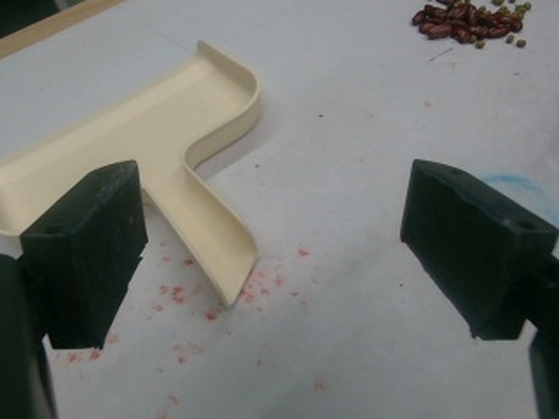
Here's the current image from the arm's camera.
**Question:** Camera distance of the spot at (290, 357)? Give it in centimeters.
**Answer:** Approximately 14.9 cm.

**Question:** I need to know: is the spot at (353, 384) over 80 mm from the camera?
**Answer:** yes

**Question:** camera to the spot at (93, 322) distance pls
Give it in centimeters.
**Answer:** 7.3 cm, roughly.

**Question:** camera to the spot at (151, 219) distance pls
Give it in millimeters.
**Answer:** Its depth is about 197 mm.

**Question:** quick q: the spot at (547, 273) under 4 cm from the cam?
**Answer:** no

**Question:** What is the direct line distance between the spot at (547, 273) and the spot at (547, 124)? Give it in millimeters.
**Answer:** roughly 171 mm

